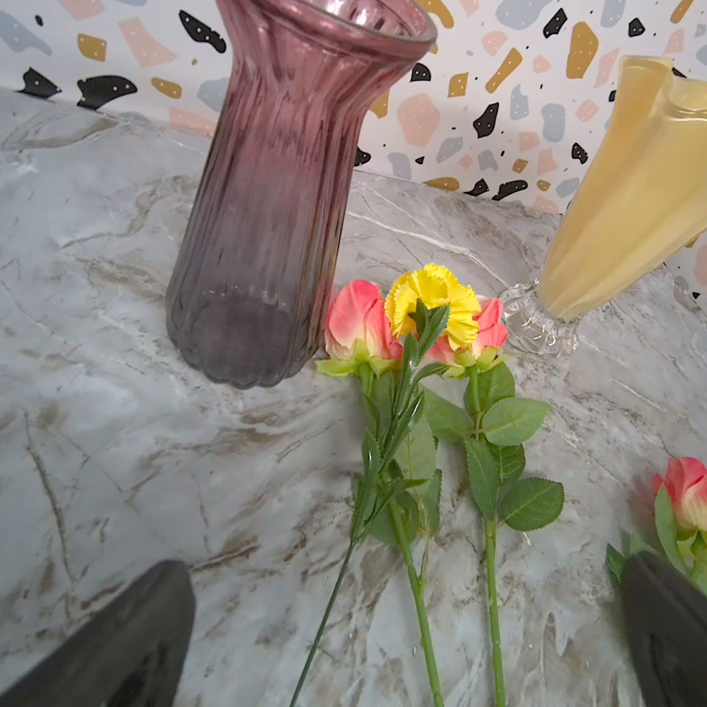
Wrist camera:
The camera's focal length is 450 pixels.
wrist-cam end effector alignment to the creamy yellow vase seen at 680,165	Right by 19 cm and up by 4 cm.
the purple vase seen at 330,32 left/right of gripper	Left.
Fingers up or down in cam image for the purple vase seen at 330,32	Up.
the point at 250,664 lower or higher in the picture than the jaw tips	Lower.
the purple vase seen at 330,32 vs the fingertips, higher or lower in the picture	Higher.
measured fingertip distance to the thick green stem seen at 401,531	18 cm.
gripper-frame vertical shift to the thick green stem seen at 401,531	Down by 13 cm.
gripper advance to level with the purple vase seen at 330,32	12 cm.
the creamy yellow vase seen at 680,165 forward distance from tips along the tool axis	25 cm.
